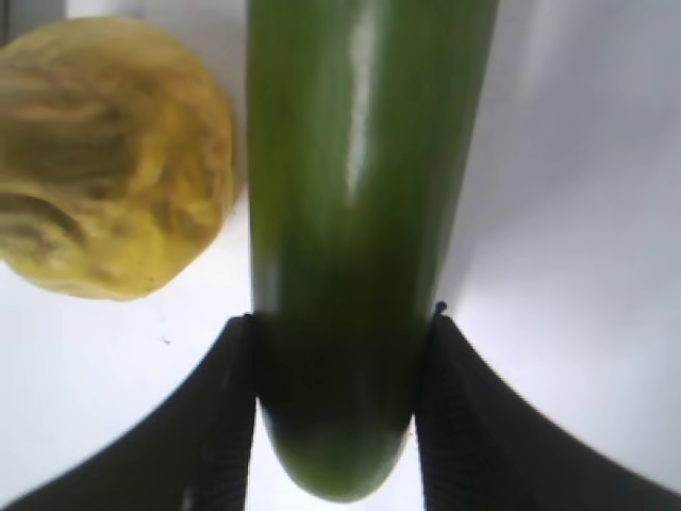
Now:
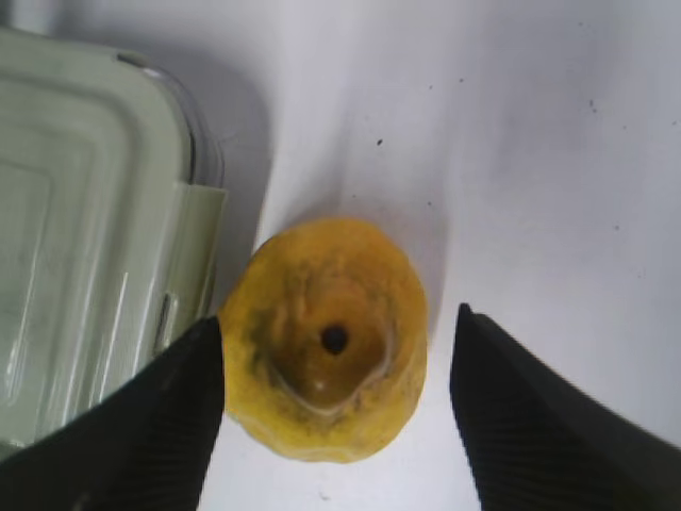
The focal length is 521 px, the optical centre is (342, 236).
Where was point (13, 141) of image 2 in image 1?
out of view
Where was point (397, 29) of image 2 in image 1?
out of view
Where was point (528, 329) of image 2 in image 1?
hidden
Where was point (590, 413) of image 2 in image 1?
on the gripper
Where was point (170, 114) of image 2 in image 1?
out of view
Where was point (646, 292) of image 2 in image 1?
[489, 125]
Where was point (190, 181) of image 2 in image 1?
out of view
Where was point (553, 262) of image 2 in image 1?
hidden
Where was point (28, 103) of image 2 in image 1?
out of view
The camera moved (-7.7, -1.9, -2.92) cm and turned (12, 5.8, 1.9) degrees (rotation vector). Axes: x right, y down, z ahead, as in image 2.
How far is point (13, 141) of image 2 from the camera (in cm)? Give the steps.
In image 1: out of view, so can't triangulate
Estimated depth ≈ 15.3 cm
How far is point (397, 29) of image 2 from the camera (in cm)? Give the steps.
In image 1: out of view, so can't triangulate
Estimated depth ≈ 18.8 cm
